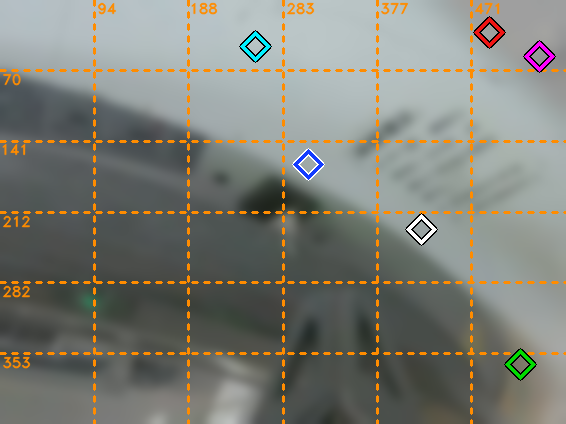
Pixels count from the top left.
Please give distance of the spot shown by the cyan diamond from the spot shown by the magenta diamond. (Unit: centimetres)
About 6.7 cm apart.
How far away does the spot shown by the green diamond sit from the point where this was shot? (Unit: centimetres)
Maybe 24.0 cm.
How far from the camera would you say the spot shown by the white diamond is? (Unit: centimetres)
Roughly 17.2 cm from the viewpoint.
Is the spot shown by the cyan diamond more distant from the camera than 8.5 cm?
Yes
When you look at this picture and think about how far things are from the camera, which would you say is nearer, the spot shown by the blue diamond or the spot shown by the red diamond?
The spot shown by the red diamond is nearer the lens.
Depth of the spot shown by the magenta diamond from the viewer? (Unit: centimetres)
Depth: 13.7 cm.
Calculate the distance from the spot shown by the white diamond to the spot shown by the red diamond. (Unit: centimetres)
I'd say 6.4 cm.
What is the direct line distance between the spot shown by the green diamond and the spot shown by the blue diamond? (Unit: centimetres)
Close to 15.1 cm.
